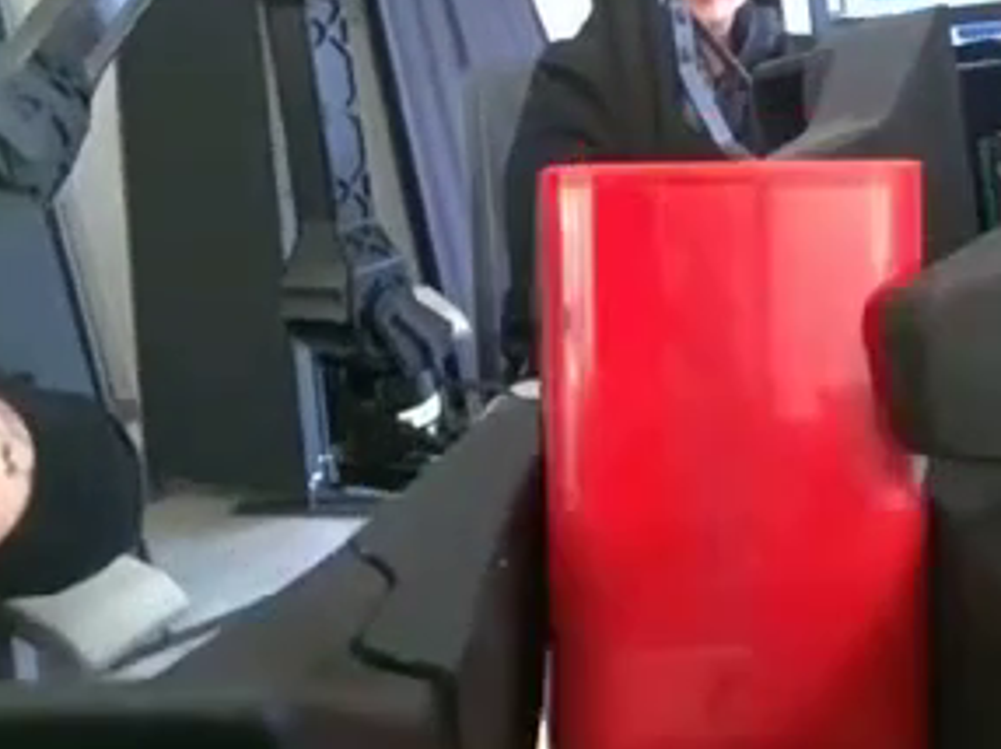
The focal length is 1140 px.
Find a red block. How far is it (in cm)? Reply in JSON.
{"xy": [736, 505], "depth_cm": 7.9}
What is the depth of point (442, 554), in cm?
7.3
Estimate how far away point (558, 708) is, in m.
0.082
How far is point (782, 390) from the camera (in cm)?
7.9
